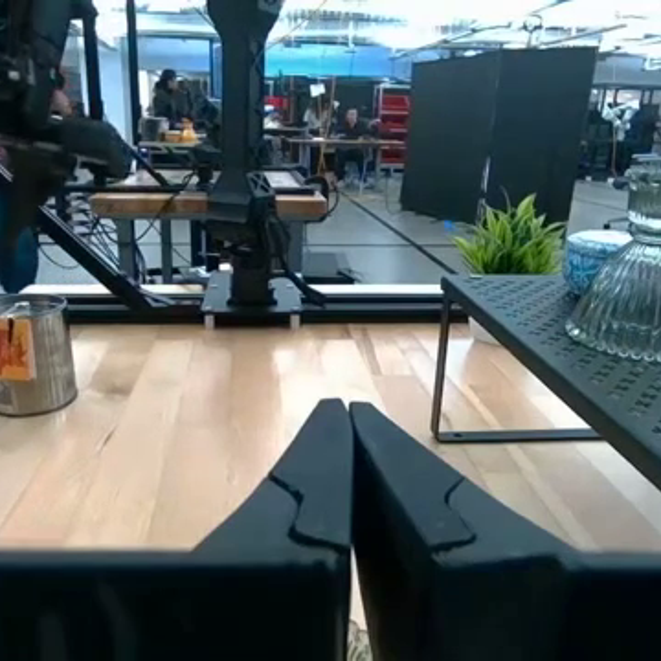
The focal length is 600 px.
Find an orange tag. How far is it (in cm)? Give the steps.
Position in the image: (13, 368)
Opposite edges: (12, 318), (12, 379)
Size in the image = 379 - 318 = 61 px
Actual size ≈ 5.3 cm
Distance = focal length * actual size / size in the image = 600 * 5.3 / 61 = 52.1 cm
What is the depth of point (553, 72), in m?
4.043
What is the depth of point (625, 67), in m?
4.145
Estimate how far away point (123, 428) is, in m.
0.501
